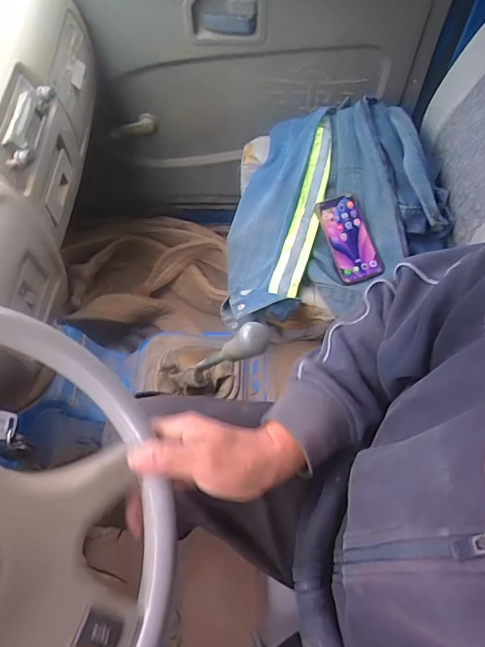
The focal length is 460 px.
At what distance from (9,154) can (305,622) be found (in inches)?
25.16

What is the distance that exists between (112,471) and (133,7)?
78.7 cm

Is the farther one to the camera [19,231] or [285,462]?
[19,231]

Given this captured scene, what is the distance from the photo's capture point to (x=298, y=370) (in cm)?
49.1

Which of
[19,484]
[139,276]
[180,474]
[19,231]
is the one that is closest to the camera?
[19,484]

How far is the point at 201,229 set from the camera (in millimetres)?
1253

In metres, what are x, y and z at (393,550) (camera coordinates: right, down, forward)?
(0.095, 0.144, 0.291)

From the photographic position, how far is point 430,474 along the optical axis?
0.296 metres

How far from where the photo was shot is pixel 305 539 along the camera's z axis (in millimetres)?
457

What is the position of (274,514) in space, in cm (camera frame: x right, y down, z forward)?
(4.0, 23.4, 56.3)

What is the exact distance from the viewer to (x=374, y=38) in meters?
0.798

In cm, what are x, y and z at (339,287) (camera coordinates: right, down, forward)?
(16.2, -6.1, 77.1)

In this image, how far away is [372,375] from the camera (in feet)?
1.565

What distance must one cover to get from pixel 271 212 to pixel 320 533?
1.824ft

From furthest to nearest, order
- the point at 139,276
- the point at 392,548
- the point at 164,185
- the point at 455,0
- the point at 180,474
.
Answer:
1. the point at 139,276
2. the point at 164,185
3. the point at 455,0
4. the point at 180,474
5. the point at 392,548

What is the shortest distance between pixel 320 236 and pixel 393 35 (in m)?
0.366

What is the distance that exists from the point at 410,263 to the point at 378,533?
273 millimetres

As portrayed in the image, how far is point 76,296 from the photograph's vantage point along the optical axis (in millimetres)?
1185

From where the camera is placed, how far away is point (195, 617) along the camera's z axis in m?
0.906

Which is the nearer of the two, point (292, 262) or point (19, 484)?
point (19, 484)

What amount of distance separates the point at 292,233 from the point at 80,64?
45.4 cm

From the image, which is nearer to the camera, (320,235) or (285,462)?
(285,462)

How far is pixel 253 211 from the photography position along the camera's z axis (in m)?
0.842
